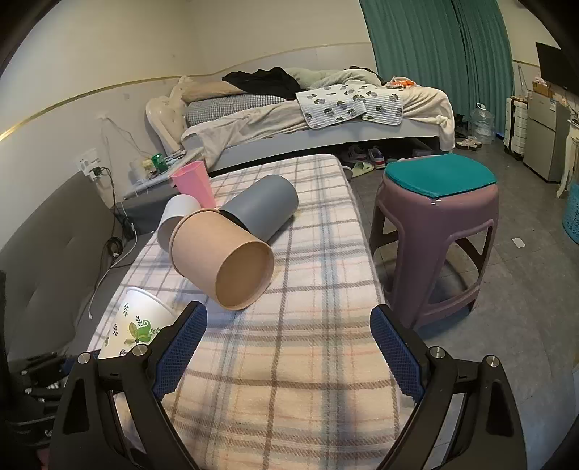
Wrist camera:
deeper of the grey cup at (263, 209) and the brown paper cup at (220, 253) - the grey cup
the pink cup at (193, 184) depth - 367 millimeters
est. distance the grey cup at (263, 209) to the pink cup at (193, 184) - 189 millimeters
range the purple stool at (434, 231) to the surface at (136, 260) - 577 millimeters
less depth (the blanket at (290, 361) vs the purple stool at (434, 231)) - the blanket
